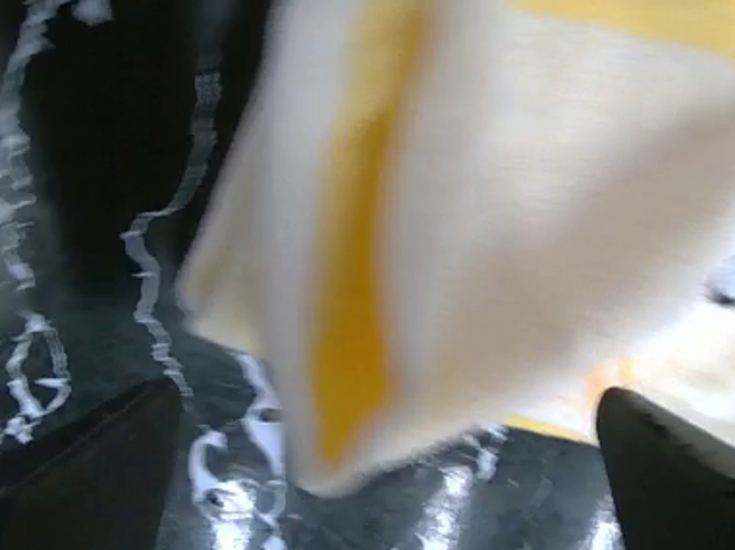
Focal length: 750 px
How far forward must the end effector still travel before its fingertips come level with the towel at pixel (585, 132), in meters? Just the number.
0.058
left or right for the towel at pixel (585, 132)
right
